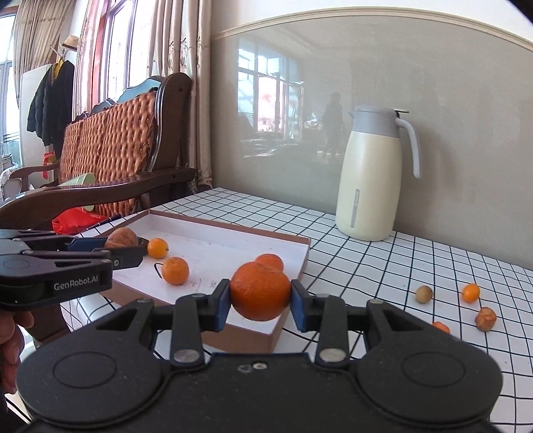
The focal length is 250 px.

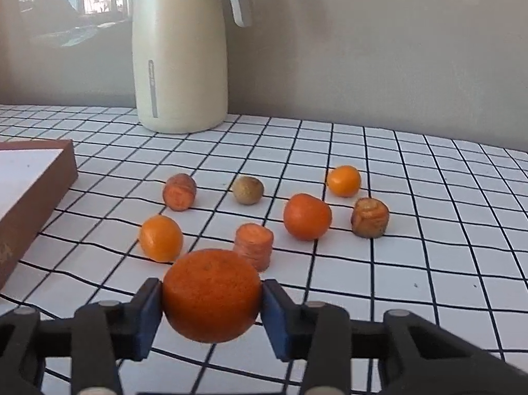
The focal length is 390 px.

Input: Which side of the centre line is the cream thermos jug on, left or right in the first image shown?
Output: Right.
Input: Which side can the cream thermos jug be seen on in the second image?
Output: Left.
